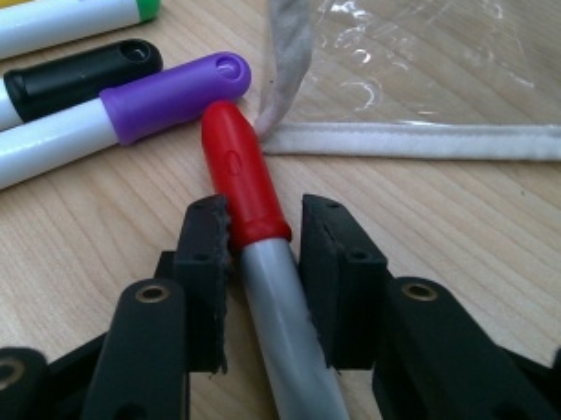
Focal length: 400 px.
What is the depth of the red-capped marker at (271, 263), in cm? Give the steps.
Actual size ≈ 1.1 cm
Opposite edges: (242, 272), (291, 257)
Apparent size = √((291 - 242)² + (272 - 257)²) = 51 px
Distance from the camera = focal length × actual size / apparent size = 400 × 1.1 / 51 = 8.6 cm
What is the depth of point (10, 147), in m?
0.113
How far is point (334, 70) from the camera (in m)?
0.142
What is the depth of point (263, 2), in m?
0.158
